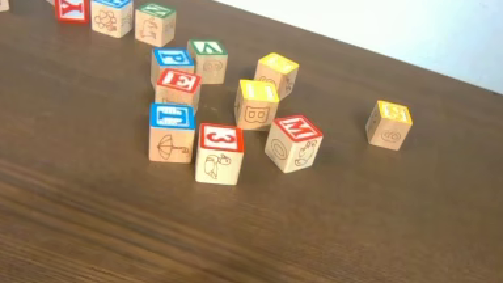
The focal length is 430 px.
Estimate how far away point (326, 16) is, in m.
0.551
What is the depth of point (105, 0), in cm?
41.6
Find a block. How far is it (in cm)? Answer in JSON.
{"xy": [220, 152], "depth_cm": 29.0}
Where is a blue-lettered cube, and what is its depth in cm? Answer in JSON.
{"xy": [113, 11], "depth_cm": 41.3}
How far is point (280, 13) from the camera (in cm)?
56.0
